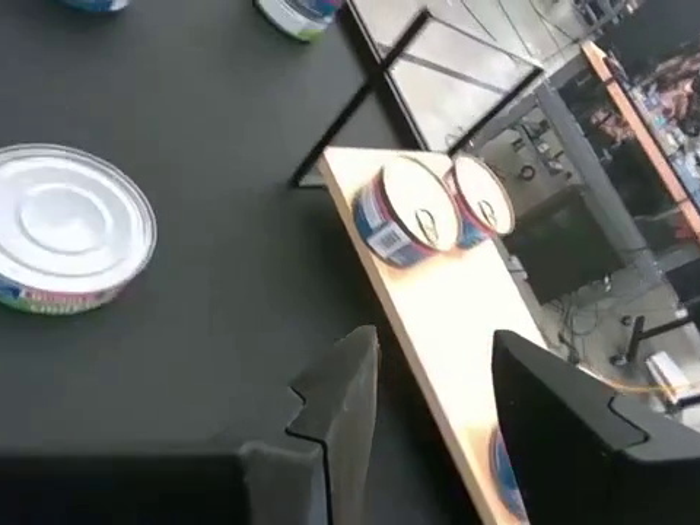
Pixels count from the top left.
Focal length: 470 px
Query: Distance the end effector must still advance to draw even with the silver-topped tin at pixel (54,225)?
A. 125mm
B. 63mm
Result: A
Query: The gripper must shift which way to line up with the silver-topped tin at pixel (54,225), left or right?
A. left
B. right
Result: A
